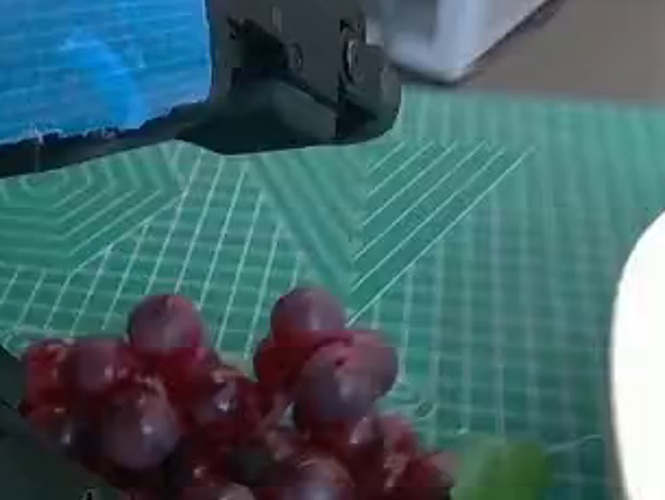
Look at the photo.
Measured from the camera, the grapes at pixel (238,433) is 20.1 cm away.
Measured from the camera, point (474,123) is 37.9 cm away.
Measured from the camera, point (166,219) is 32.4 cm away.
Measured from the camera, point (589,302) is 30.2 cm away.
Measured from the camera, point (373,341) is 20.8 cm away.
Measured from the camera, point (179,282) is 29.7 cm away.
